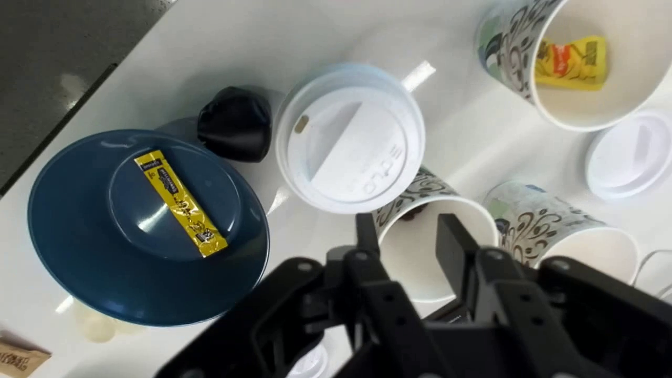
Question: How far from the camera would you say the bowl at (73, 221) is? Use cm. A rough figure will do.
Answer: 31 cm

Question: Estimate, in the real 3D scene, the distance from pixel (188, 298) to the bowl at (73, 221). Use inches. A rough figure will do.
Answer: 4 in

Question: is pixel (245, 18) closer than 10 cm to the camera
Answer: No

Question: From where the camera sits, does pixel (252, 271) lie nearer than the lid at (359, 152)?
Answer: No

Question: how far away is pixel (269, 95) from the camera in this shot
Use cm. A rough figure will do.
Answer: 32 cm

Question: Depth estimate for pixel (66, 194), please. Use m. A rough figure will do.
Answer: 0.29 m

